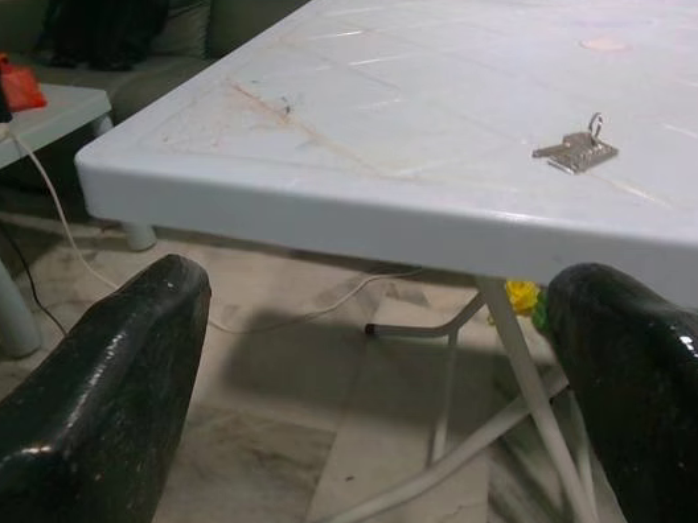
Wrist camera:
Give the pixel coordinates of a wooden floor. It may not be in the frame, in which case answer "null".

null

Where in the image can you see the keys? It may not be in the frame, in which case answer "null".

(574, 149)

